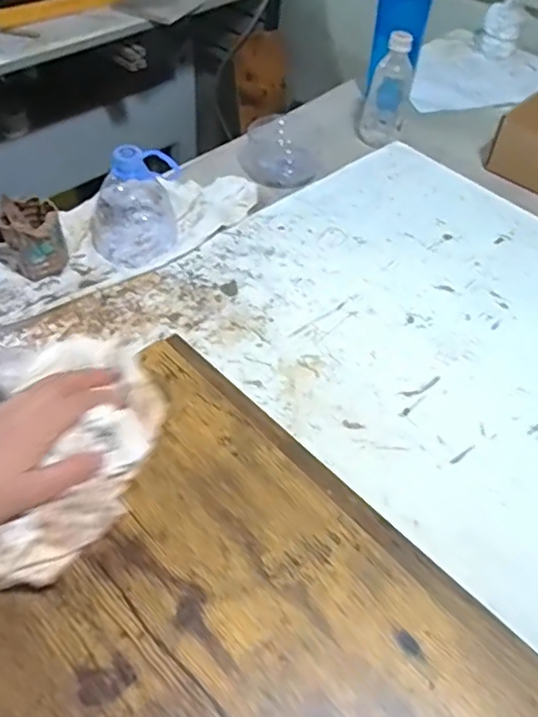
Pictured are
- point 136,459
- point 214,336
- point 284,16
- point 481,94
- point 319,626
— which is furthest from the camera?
point 284,16

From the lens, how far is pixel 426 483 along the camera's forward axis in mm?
579

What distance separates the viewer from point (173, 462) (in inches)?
17.67

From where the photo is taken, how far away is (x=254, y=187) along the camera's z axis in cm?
86.7

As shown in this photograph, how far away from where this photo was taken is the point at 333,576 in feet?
1.315

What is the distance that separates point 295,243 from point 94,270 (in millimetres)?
253

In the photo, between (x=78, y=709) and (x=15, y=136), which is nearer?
(x=78, y=709)

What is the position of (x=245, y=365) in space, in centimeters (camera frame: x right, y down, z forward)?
(-2.4, 0.8, 66.0)

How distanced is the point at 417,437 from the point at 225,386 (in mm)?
211

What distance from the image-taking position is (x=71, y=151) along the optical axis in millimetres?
1814

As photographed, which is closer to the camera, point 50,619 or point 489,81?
point 50,619

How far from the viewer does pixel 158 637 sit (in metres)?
0.370

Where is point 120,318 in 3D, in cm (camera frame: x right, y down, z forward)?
(-16.6, -4.5, 70.3)

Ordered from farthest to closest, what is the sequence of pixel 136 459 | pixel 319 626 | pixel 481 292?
pixel 481 292, pixel 136 459, pixel 319 626

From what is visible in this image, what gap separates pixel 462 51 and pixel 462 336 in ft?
2.643

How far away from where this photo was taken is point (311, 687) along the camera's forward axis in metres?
0.356

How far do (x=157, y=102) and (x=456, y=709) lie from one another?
1.892 metres

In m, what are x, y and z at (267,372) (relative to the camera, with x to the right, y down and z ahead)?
(-0.002, 0.015, 0.657)

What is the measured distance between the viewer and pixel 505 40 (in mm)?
1202

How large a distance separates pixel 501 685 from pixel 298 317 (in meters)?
0.434

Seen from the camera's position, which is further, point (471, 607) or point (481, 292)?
point (481, 292)

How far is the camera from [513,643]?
389 millimetres

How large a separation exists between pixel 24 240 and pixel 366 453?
43.1 centimetres
